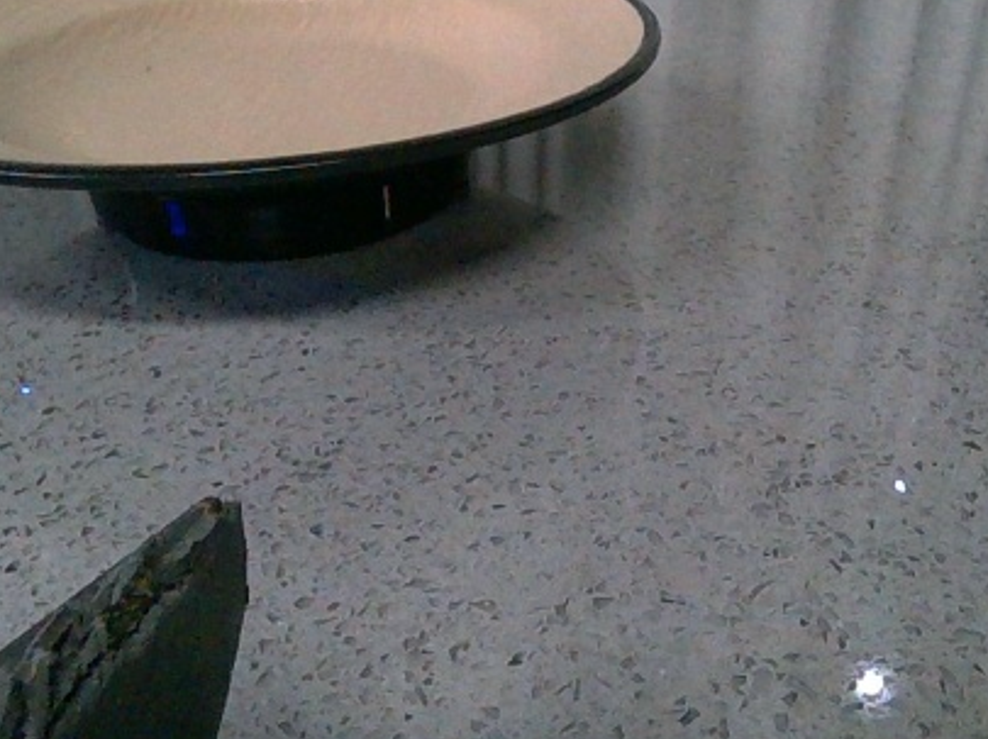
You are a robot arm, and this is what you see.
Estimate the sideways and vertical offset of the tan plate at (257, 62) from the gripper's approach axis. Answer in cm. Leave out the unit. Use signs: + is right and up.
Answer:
-10.9, -2.4
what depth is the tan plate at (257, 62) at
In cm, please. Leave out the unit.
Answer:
33.9
